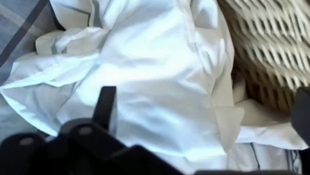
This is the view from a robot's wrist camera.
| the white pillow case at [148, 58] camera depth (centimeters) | 31.2 |
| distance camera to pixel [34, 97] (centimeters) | 32.8 |
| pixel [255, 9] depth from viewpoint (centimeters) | 32.8 |
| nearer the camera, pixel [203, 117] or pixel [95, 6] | pixel [203, 117] |
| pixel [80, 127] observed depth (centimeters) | 11.6 |
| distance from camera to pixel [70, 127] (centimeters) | 12.0 |
